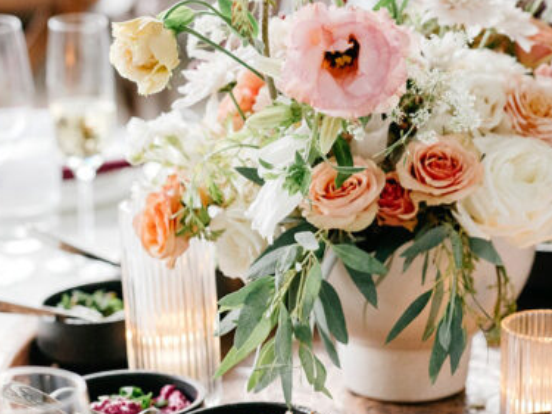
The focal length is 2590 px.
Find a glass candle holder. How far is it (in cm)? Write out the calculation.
Location: (170, 308)
Edges: (134, 199), (206, 398)
Span in pixels = √((206 − 134)² + (398 − 199)²) = 212 px
Real span ≈ 14.0 cm
Distance from the camera = focal length × real span / span in pixels = 2590 × 14.0 / 212 = 171.0 cm
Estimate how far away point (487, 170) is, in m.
1.577
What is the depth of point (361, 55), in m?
1.500
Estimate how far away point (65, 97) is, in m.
2.057
